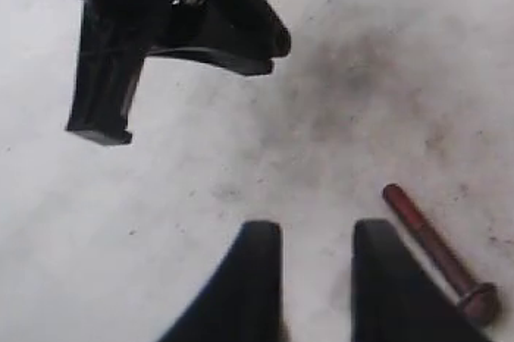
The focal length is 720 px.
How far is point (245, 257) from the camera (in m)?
0.10
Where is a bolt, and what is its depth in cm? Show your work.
Location: (480, 304)
Endpoints: (388, 205), (495, 317)
Apparent size = √((495 - 388)² + (317 - 205)²) = 155 px
Real size ≈ 6.9 cm
Distance from the camera = focal length · real size / apparent size = 720 · 6.9 / 155 = 32.1 cm
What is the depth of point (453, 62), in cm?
36.7
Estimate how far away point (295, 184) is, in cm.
36.9
